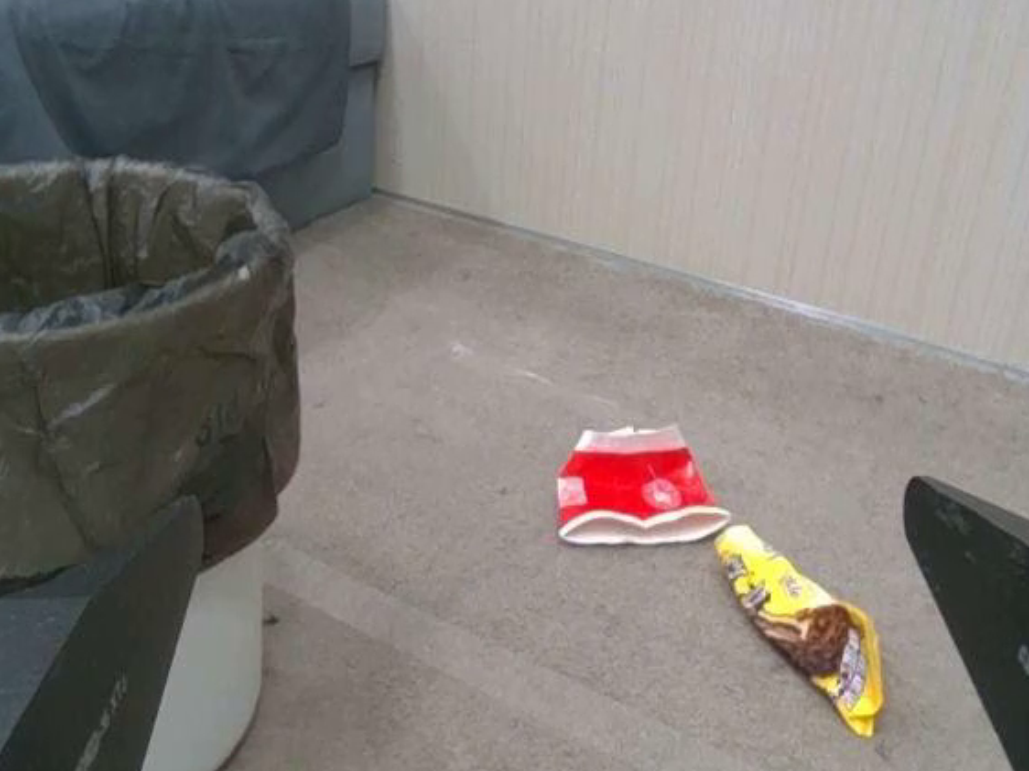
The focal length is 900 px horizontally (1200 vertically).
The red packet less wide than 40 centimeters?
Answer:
yep
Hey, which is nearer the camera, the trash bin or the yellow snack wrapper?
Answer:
the trash bin
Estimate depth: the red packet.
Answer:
90.7 centimeters
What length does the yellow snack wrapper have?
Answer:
18.3 centimeters
